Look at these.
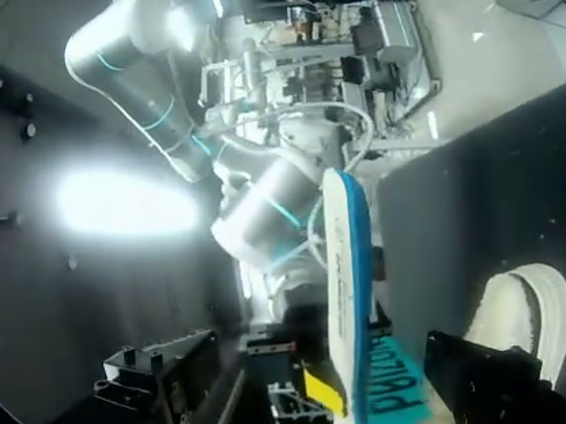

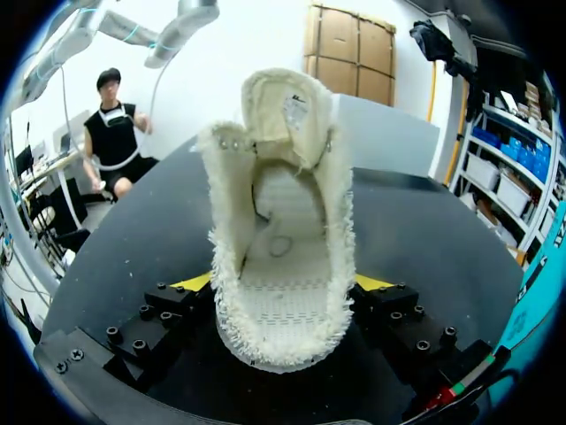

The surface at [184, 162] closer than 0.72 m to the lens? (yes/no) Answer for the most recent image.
Yes
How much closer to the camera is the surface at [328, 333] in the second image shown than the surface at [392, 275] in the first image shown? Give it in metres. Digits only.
0.57
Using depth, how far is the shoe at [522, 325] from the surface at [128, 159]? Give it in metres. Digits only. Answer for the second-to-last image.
4.07
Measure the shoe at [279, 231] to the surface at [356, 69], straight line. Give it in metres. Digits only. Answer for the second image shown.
1.58
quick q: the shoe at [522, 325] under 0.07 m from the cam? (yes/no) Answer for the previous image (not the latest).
No
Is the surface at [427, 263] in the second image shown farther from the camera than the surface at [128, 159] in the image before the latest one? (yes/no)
No
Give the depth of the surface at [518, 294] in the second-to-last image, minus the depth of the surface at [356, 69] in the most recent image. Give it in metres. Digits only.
-0.95
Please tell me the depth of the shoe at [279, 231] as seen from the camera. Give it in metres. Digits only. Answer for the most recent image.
0.16
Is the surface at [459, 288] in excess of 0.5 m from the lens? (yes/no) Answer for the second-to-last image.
No
